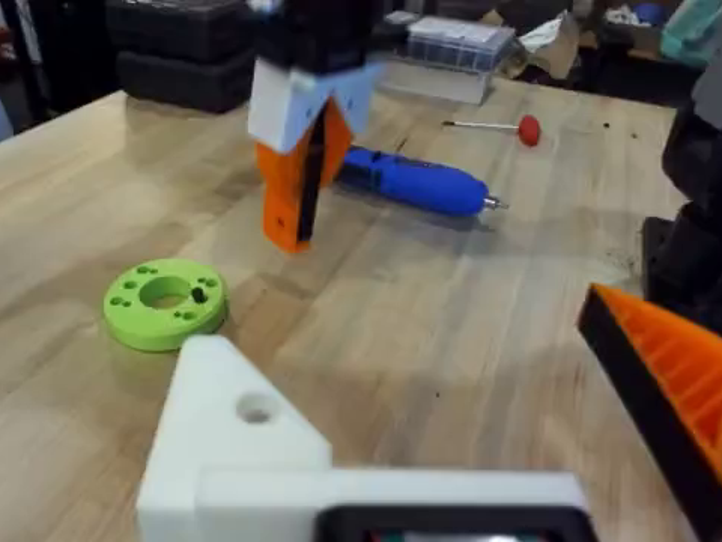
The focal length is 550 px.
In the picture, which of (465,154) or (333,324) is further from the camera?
(465,154)

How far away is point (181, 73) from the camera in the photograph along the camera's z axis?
2.300ft

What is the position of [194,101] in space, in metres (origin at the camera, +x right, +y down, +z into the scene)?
(-0.223, -0.227, 0.724)

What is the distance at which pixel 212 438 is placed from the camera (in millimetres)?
120

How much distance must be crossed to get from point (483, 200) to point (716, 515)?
0.42 meters

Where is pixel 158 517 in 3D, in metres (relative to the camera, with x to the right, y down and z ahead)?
(-0.042, 0.052, 0.112)

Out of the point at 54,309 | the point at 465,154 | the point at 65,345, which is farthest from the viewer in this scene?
the point at 465,154

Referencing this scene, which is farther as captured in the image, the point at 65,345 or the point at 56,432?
the point at 65,345

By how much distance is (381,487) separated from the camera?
10.0cm

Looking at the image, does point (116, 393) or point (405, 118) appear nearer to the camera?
point (116, 393)

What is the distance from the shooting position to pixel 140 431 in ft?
1.07

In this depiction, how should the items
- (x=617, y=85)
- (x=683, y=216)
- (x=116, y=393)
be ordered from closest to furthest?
(x=116, y=393) → (x=683, y=216) → (x=617, y=85)

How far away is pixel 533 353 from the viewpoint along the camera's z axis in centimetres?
41.1

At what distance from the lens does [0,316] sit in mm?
392

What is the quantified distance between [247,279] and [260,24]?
0.691 feet

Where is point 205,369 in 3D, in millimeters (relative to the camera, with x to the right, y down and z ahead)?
(-40, 25, 139)

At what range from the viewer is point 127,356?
0.37m

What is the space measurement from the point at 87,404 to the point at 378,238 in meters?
0.28

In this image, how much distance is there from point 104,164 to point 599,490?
0.56m

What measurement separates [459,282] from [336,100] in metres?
0.20

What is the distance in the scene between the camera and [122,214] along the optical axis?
51.5 cm

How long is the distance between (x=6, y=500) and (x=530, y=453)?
29.9cm

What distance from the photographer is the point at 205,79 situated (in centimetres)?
69.6
